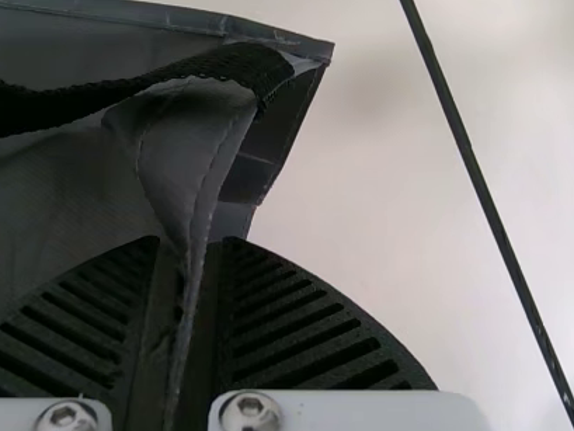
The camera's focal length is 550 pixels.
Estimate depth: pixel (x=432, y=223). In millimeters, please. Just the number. 483
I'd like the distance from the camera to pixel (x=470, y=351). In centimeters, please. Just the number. 47.8
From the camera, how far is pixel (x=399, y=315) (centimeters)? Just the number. 44.5
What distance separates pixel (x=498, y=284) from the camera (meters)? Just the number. 0.511
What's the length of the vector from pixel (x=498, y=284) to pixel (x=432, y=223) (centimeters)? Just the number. 8.9
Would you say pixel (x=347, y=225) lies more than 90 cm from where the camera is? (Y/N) N.
